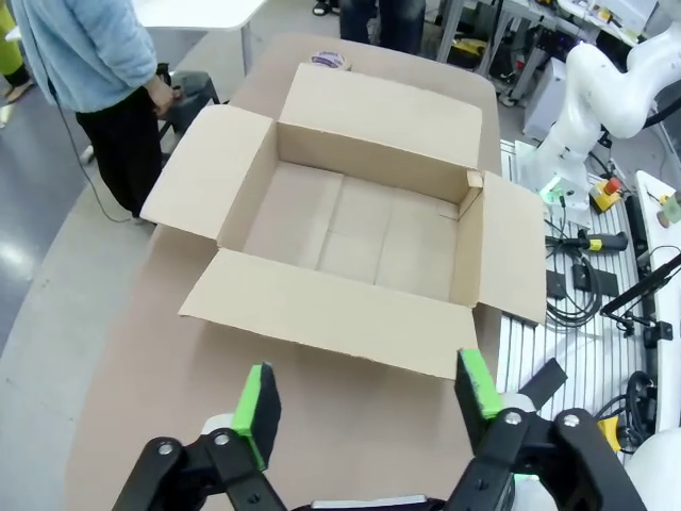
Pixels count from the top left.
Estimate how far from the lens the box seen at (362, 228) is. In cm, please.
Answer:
64.4
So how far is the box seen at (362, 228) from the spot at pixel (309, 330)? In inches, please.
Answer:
9.9
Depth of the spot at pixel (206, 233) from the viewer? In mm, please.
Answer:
487
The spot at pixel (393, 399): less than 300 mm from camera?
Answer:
No
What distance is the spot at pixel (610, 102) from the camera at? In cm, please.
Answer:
57.9
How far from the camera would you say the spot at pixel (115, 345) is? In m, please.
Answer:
0.511
